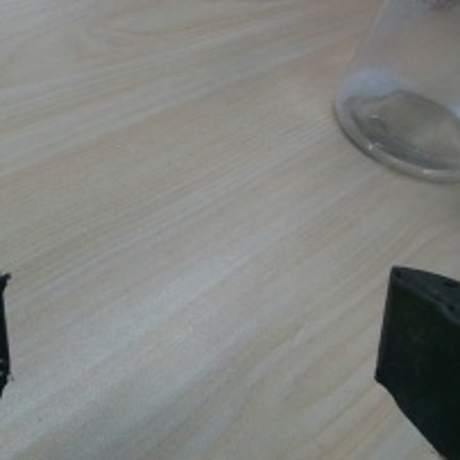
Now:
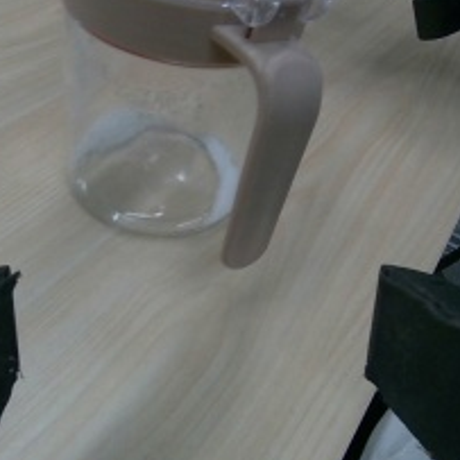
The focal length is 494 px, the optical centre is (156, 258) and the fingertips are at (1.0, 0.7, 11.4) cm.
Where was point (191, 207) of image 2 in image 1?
[454, 158]
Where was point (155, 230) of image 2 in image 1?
[417, 173]
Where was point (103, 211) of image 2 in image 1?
[371, 149]
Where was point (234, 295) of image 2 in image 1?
out of view
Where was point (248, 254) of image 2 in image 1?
out of view
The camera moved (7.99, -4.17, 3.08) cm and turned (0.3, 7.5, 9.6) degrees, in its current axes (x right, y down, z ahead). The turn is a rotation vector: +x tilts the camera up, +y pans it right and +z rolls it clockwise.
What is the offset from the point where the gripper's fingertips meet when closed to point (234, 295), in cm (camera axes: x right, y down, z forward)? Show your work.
In image 1: out of view, so can't triangulate
Depth ≈ 18.6 cm
Right of the camera = (x − centre x) × depth ÷ focal length = (234 − 156) × 18.6 ÷ 494 = 2.9 cm
Down from the camera = (y − centre y) × depth ÷ focal length = (295 − 258) × 18.6 ÷ 494 = 1.4 cm
From the fingertips = (right, down, depth) − fingertips = (2.9, 1.4, 18.6) − (1.0, 0.7, 11.4) = (1.9, 0.7, 7.2) cm
Would the fingertips close on that exact spot? no
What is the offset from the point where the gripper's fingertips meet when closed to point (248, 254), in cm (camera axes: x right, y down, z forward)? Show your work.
In image 1: out of view, so can't triangulate
Depth ≈ 15.7 cm
Right of the camera = (x − centre x) × depth ÷ focal length = (248 − 156) × 15.7 ÷ 494 = 2.9 cm
Down from the camera = (y − centre y) × depth ÷ focal length = (254 − 258) × 15.7 ÷ 494 = -0.1 cm
From the fingertips = (right, down, depth) − fingertips = (2.9, -0.1, 15.7) − (1.0, 0.7, 11.4) = (1.9, -0.8, 4.3) cm
Would the fingertips close on that exact spot? no
